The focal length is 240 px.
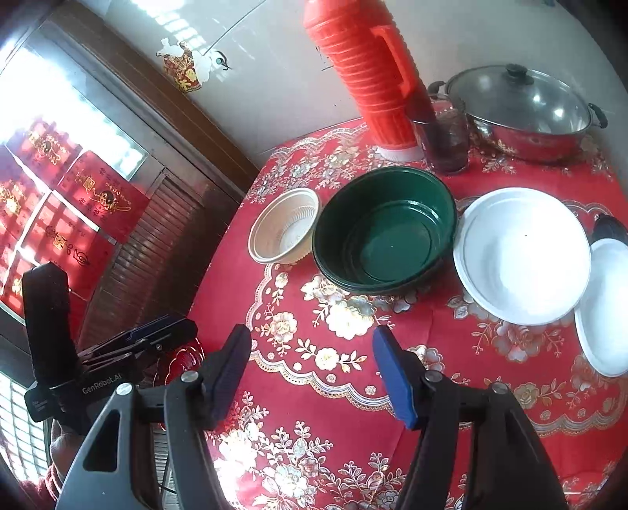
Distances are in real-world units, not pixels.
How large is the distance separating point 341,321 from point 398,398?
222 millimetres

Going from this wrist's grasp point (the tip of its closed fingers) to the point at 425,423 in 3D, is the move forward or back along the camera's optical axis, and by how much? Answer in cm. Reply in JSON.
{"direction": "back", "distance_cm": 7.4}

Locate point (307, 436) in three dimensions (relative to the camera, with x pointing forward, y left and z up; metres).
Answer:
(0.237, 0.005, -0.205)

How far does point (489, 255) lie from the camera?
8.48 inches

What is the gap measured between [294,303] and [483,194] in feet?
1.03

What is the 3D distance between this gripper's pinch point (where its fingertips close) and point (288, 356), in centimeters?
20.3

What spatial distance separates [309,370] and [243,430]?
0.483 feet

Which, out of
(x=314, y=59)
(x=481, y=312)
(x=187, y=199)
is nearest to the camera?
(x=481, y=312)

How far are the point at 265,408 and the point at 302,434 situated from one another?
6.8 cm

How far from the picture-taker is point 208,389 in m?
0.07

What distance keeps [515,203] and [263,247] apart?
0.39m

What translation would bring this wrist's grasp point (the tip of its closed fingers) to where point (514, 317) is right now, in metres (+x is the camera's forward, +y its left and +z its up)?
(0.011, -0.162, -0.006)

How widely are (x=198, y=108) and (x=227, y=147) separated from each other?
18.4 centimetres

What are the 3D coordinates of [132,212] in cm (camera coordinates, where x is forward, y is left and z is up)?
(53.5, 50.5, 15.1)

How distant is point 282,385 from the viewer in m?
0.29

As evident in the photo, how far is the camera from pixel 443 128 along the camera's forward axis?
9.02 inches

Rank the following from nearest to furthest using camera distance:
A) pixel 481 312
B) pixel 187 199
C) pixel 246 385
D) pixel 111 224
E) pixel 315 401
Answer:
pixel 481 312, pixel 315 401, pixel 246 385, pixel 111 224, pixel 187 199

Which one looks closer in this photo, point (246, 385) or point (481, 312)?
point (481, 312)

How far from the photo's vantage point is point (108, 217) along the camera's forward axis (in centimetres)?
48.2

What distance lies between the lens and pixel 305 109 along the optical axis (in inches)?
21.79

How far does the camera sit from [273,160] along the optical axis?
646 millimetres

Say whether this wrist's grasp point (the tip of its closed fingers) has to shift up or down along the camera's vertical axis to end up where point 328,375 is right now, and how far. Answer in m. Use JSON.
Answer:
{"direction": "down", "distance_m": 0.095}

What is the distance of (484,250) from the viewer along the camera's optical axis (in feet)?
0.70

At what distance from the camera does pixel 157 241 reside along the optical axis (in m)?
0.63

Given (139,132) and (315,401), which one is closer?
(315,401)

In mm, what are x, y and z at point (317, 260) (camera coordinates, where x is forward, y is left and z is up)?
(280, -7, 6)

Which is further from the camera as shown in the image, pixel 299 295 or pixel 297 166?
pixel 297 166
